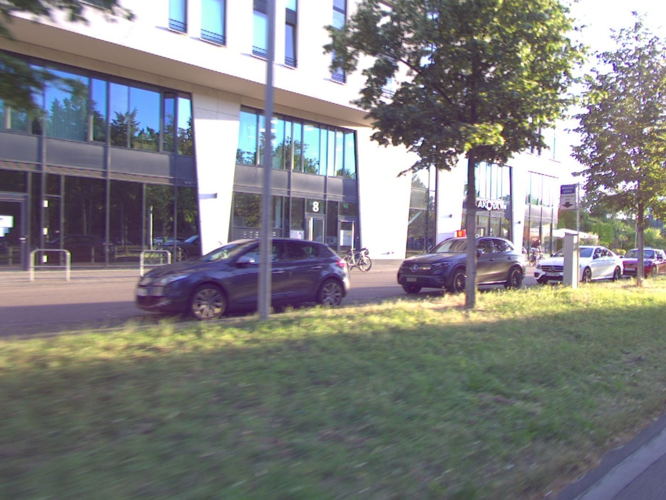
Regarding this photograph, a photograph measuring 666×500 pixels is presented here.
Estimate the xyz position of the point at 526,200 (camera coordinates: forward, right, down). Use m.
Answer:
(35.13, 14.94, -3.63)

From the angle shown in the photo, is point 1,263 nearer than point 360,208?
Yes

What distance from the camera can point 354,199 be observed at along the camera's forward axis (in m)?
24.8

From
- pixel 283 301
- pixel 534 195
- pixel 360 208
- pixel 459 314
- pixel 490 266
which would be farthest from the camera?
pixel 534 195

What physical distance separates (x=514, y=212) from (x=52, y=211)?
29.3 meters

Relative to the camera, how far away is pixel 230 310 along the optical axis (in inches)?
357

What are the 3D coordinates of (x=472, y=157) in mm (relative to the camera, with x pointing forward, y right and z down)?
(9329, 2837, -1816)

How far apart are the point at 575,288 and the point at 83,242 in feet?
52.9

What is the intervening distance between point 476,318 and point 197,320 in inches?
184

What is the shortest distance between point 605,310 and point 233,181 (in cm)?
1542

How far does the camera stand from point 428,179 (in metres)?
28.3

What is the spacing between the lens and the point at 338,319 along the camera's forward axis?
7.61m

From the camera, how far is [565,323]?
7.86 metres

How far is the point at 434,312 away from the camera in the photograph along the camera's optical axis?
27.5 feet

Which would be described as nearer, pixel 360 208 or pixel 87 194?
pixel 87 194

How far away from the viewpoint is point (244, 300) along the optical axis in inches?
329

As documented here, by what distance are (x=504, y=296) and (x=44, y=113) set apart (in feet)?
30.6

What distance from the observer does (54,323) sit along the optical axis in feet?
25.3

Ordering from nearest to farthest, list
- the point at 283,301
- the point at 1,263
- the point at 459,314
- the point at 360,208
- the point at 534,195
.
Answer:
1. the point at 459,314
2. the point at 283,301
3. the point at 1,263
4. the point at 360,208
5. the point at 534,195

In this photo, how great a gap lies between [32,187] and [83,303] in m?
8.39

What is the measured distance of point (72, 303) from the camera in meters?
9.80

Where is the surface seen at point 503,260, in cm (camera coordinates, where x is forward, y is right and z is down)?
(1376, 514, 29)
